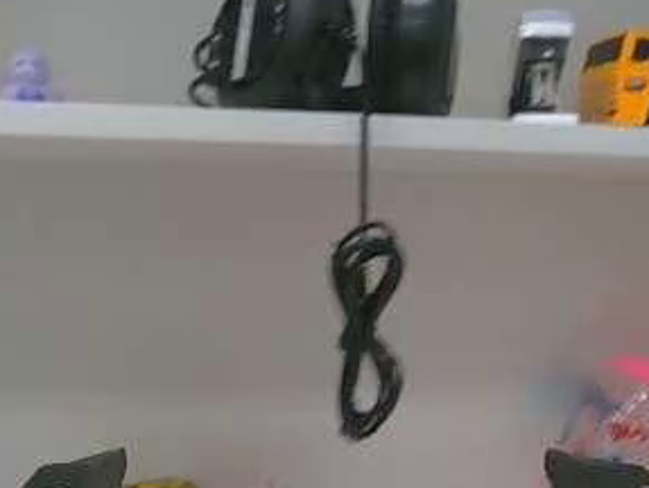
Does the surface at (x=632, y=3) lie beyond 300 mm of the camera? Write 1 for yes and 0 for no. 1
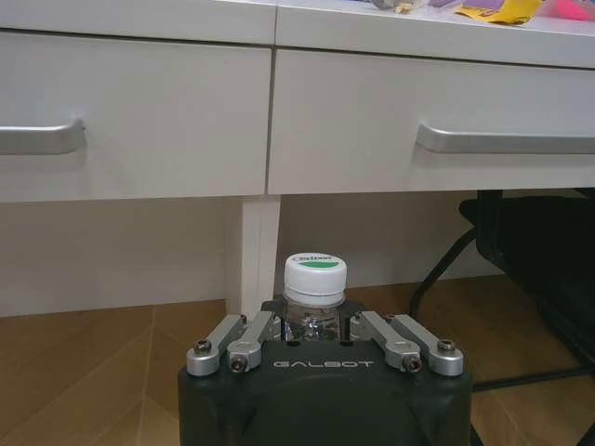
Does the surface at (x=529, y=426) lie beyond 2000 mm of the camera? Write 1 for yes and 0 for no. 0
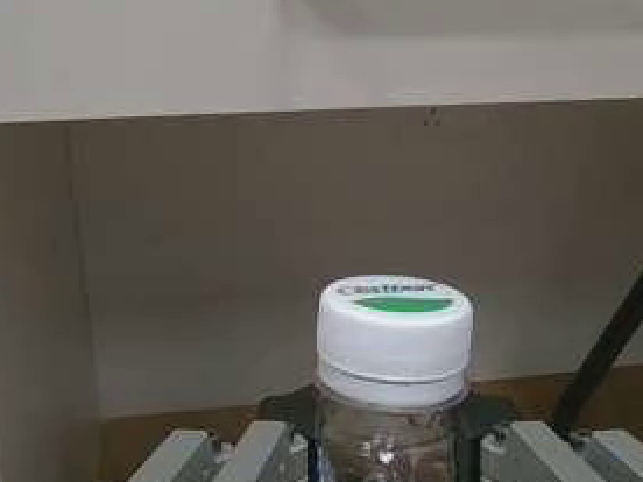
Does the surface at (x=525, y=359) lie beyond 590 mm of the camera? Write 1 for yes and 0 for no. 1
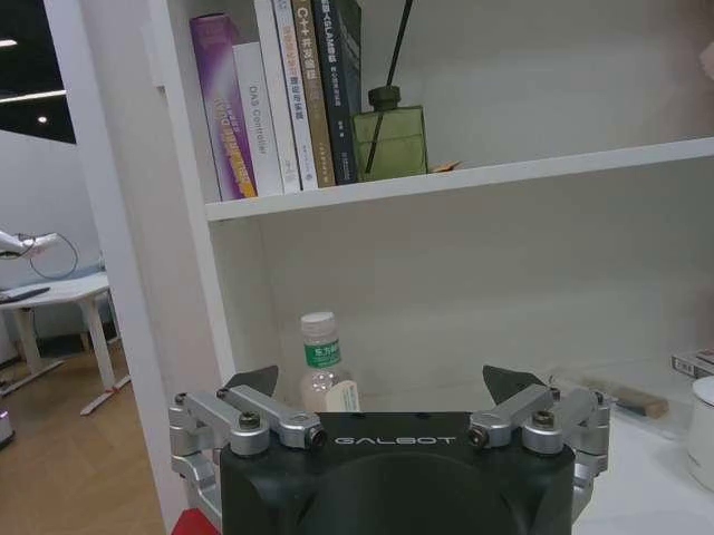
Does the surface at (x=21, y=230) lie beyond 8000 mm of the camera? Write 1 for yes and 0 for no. 0
